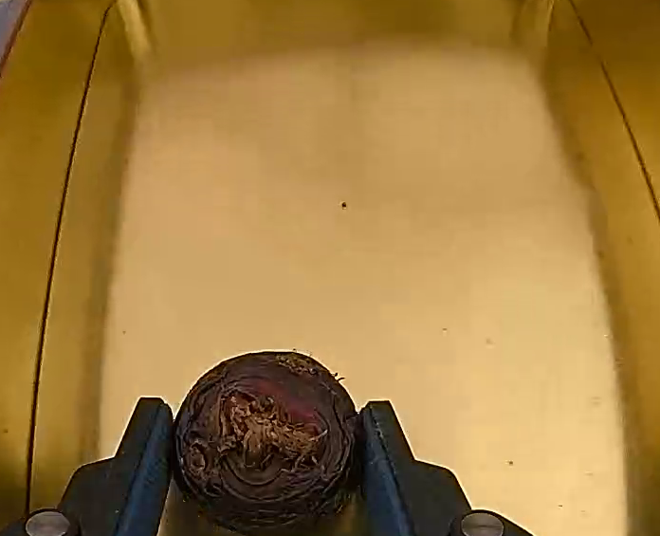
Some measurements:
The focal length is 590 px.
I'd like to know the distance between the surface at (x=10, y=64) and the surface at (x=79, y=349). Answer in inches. 2.9 in
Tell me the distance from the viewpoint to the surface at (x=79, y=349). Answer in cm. 14.0 cm
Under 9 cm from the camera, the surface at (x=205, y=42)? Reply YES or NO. NO
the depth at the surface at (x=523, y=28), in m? 0.190 m
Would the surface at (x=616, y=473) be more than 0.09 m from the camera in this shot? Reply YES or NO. YES
